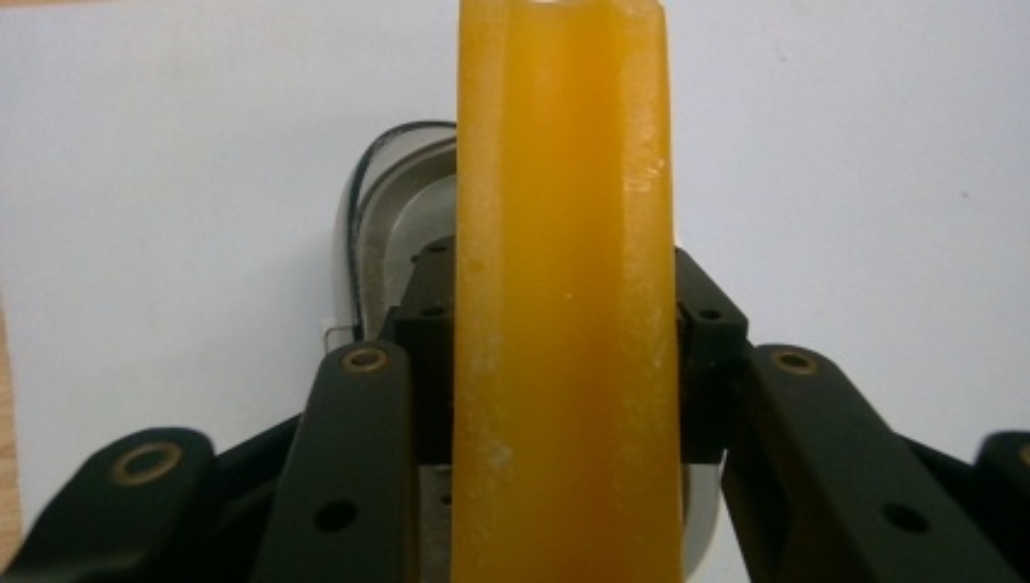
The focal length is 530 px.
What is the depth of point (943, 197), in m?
0.231
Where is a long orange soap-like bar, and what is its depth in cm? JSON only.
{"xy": [567, 423], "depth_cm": 7.2}
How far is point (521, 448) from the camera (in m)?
0.072
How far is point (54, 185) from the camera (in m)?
0.156
